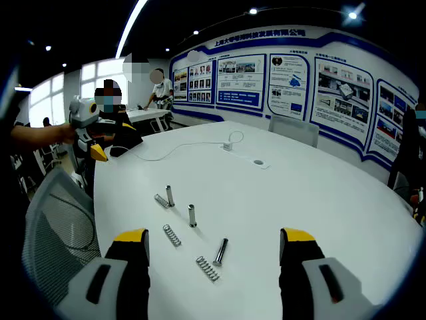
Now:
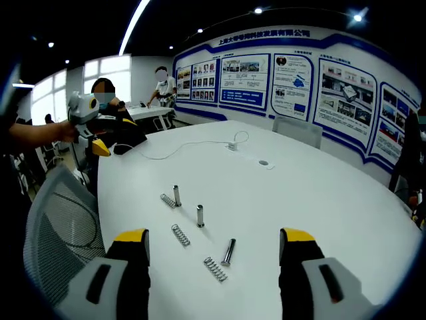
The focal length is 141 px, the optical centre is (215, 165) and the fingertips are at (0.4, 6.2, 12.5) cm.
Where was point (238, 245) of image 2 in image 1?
[230, 245]
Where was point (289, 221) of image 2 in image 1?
[285, 220]
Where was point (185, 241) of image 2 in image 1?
[176, 241]
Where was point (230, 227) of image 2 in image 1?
[223, 226]
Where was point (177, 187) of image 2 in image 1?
[169, 187]
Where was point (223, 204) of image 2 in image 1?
[216, 204]
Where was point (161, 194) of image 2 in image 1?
[155, 194]
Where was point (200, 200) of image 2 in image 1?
[192, 200]
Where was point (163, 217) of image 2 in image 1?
[156, 218]
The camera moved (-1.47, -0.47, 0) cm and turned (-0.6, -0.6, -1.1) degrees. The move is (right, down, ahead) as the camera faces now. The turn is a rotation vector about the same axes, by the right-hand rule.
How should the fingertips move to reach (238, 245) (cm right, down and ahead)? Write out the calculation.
Same point in image 1: (230, 245)
Lens distortion: too large to triangulate
Depth ≈ 24.3 cm
Right of the camera ≈ 4.5 cm
Down from the camera ≈ 15.8 cm
From the fingertips = (right, down, depth) - fingertips = (4.5, 15.8, 24.3) - (0.4, 6.2, 12.5) = (4.1, 9.6, 11.8) cm
Would the fingertips close on that exact spot? no
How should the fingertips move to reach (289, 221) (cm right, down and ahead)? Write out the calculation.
Same point in image 1: (285, 220)
Lens distortion: too large to triangulate
Depth ≈ 29.4 cm
Right of the camera ≈ 18.5 cm
Down from the camera ≈ 13.8 cm
From the fingertips = (right, down, depth) - fingertips = (18.5, 13.8, 29.4) - (0.4, 6.2, 12.5) = (18.1, 7.6, 16.9) cm
Would the fingertips close on that exact spot? no
